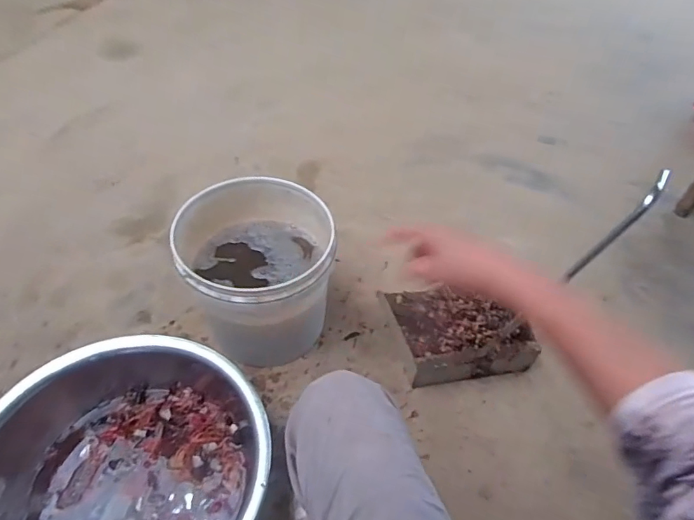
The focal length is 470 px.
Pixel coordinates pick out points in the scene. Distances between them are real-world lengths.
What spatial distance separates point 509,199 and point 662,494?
4.061ft

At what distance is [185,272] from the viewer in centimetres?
84.5

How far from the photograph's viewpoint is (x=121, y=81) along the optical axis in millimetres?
1840

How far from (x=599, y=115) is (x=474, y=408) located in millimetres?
1582

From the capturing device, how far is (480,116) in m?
1.562

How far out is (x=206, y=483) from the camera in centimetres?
82.3

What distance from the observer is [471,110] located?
1.578m

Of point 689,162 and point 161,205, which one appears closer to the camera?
point 161,205

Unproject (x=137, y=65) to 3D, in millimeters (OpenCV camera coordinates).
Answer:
(-792, -733, 1914)

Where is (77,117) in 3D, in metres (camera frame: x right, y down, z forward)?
(-0.884, -0.463, 1.655)

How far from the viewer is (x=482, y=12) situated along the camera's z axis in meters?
2.515

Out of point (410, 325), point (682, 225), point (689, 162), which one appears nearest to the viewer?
point (410, 325)

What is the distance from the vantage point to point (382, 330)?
108.0cm

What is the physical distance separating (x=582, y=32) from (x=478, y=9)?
537 millimetres

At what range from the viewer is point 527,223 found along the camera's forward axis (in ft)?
4.655

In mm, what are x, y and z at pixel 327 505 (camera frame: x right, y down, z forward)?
(-19, 253, 469)

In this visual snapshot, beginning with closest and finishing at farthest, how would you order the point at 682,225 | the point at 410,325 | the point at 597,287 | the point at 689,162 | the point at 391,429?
the point at 391,429, the point at 410,325, the point at 597,287, the point at 682,225, the point at 689,162

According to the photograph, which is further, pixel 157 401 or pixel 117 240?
pixel 117 240

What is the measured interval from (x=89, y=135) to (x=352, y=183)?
868mm

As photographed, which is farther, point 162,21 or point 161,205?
point 162,21

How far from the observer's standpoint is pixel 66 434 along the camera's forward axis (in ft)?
2.887

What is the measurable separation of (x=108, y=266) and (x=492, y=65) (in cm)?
193.2

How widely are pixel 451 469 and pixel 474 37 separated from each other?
223.4cm
